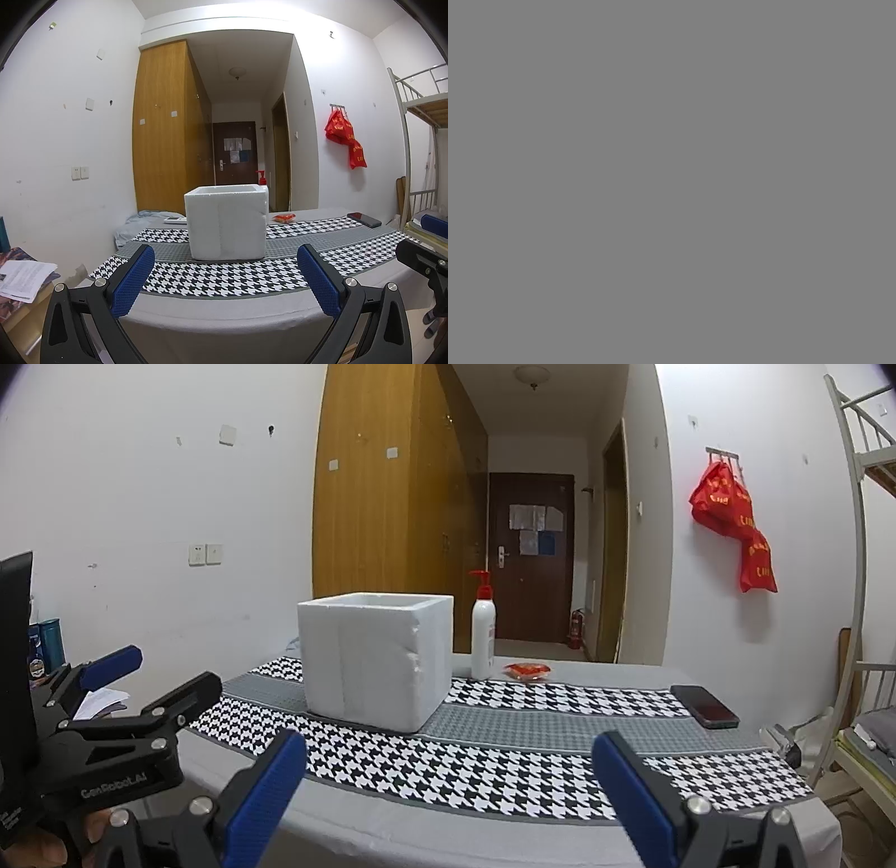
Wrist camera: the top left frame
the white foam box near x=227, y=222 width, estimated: 7.1 inches
